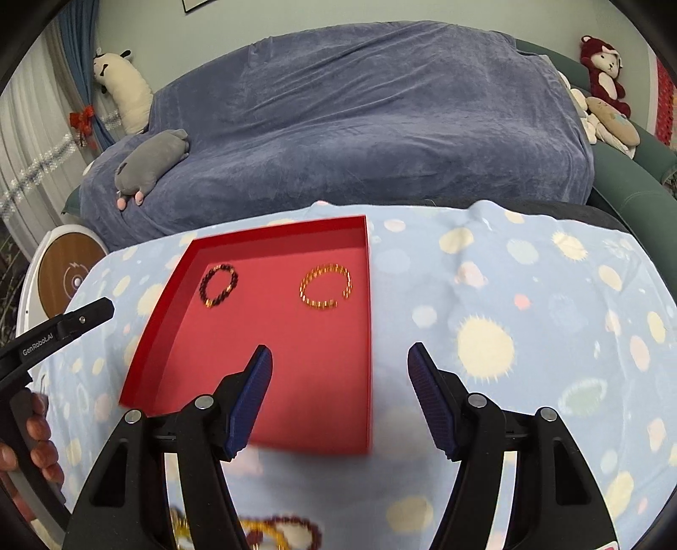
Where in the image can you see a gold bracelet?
(326, 287)

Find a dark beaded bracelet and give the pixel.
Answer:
(219,285)

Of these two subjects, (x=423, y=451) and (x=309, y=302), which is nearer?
(x=423, y=451)

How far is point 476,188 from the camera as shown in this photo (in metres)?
0.72

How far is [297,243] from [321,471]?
25.5cm

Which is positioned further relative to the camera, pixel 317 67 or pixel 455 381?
pixel 317 67

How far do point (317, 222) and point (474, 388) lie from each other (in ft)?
0.79

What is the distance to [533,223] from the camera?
0.31 meters

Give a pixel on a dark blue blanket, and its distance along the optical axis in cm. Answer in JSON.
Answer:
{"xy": [360, 118], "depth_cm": 85.6}

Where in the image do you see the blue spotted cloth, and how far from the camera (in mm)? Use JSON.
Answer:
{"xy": [528, 317], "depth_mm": 219}

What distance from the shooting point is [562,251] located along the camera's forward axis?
26.5 centimetres

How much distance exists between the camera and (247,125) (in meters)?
0.98

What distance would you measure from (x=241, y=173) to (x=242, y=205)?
110mm

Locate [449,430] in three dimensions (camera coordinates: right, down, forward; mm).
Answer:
(34, 45, 68)

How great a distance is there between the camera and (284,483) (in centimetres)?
16.1

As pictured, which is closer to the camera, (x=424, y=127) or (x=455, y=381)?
(x=455, y=381)

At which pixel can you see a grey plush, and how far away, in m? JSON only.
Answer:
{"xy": [150, 163], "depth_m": 0.833}

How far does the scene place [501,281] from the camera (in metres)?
0.26

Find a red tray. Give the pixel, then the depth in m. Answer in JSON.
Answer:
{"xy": [160, 325], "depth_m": 0.253}

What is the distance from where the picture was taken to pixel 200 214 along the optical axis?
82.3cm

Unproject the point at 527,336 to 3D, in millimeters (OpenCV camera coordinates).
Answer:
(185, 51, 207)

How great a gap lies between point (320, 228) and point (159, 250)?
35.8cm

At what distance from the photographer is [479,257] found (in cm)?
27.2
